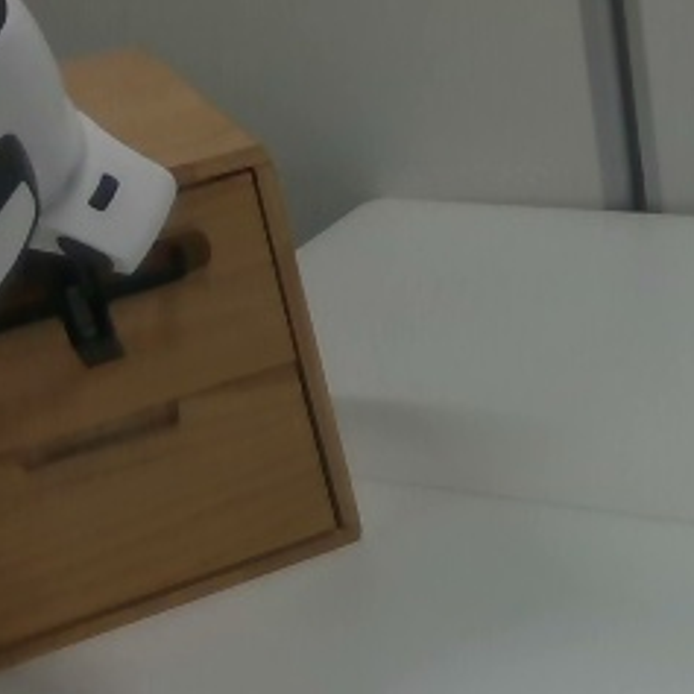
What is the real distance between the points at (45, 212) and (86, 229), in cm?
2.4
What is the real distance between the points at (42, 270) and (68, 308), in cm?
7.1
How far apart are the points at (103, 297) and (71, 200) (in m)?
0.143
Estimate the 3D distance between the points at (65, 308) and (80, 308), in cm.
4.1
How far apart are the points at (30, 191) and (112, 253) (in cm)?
8.1
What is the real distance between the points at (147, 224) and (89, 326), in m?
0.113
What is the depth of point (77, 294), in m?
1.112
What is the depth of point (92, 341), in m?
1.118
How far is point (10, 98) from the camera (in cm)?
90.7
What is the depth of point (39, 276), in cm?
108.7
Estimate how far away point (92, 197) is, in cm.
101.3
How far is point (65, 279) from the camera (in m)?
1.095
